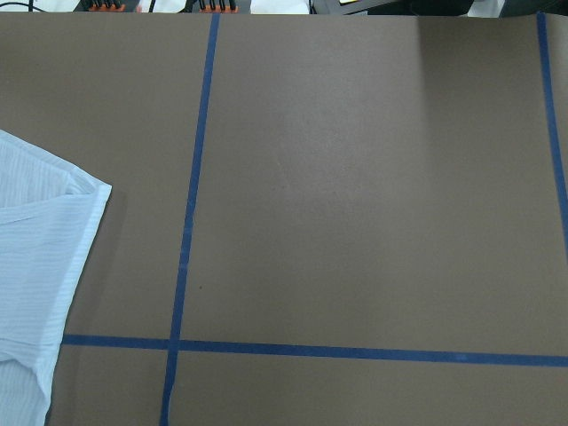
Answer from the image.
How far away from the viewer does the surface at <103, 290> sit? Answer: 16.8 in
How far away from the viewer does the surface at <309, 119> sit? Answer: 18.7 in
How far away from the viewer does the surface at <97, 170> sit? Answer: 18.3 in
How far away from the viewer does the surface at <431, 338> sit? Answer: 15.8 in
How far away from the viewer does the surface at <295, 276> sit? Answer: 16.7 in
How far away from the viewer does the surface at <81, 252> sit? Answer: 16.9 in
